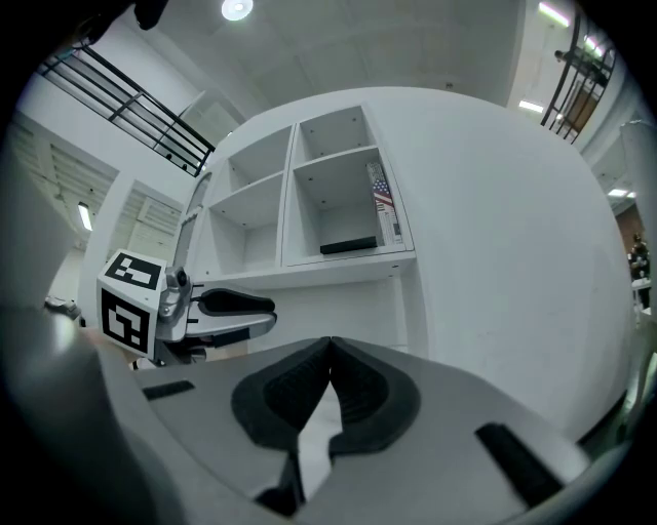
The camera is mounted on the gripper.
In this picture, how far from the camera is the surface at (308, 332) in cm? Reply in plain English.

Measured from the camera, the surface at (308, 332) is 56 cm away.

Which lies at the greater depth: the surface at (321, 295) or the surface at (378, 132)? Reply in plain English.

Between the surface at (321, 295) and the surface at (378, 132), the object deeper in the scene is the surface at (321, 295).

How far away does the surface at (375, 360) sit from the point where this was shot in cm? Reply in plain English.

The surface at (375, 360) is at a depth of 7 cm.

How far apart, point to point, are the surface at (198, 251) and the surface at (378, 132) in cm? Reply in plain English.

In the real scene, the surface at (198, 251) and the surface at (378, 132) are separated by 76 cm, point to point.

Does the surface at (198, 251) sit beyond the 90 cm mark from the camera? Answer yes or no.

no

Report the point-to-point distance between the surface at (321, 295) and the surface at (308, 332). I need it in cm. Reply in plain English.

The 3D distance between the surface at (321, 295) and the surface at (308, 332) comes to 15 cm.

